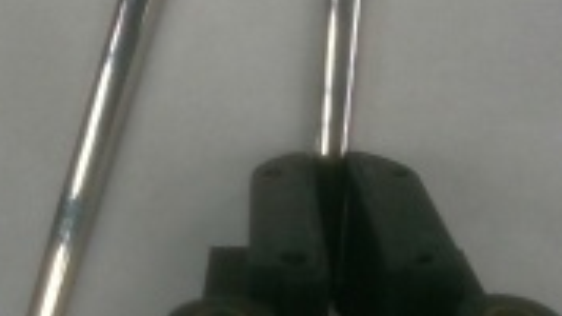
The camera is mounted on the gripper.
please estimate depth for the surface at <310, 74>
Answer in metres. ~0.107 metres
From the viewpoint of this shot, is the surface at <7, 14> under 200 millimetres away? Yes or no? Yes
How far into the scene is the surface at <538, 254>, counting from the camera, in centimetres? ~11.2 centimetres
